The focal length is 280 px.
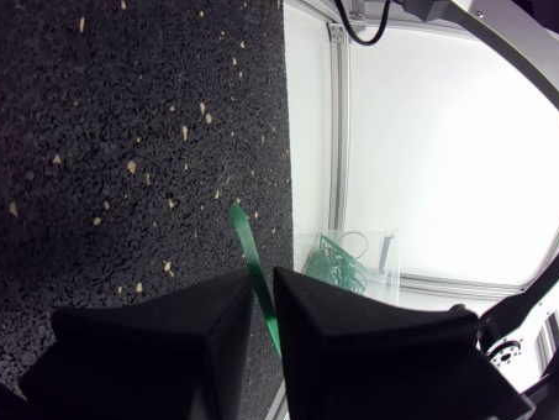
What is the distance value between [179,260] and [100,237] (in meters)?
0.06

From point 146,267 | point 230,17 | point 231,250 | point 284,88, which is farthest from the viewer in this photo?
point 284,88

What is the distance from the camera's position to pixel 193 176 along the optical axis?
148 mm

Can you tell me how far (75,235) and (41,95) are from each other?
2.01 inches

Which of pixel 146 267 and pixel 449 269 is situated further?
pixel 449 269

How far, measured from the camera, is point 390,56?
20.90 inches

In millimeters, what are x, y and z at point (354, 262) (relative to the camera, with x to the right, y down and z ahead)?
(142, 99, 509)

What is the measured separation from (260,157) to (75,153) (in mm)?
166

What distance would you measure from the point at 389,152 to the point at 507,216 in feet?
1.33

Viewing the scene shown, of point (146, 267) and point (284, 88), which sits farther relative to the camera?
point (284, 88)

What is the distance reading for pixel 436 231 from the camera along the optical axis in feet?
2.29

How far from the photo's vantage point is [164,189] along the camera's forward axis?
0.418 feet

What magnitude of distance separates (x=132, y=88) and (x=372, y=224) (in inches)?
29.24

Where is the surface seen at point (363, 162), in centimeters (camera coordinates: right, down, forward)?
(21.4, -11.9, 68.4)

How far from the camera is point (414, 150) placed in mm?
621

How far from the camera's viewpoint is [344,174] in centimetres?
68.0

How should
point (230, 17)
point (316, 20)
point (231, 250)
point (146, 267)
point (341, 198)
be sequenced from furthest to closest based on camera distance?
point (341, 198), point (316, 20), point (231, 250), point (230, 17), point (146, 267)

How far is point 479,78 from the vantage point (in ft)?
1.54

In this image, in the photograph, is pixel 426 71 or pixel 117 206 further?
pixel 426 71

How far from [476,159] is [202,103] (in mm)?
686

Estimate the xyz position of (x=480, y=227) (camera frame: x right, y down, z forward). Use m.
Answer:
(0.565, 0.056, 0.640)

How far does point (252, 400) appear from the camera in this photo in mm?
314

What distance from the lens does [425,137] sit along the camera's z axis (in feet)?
1.95
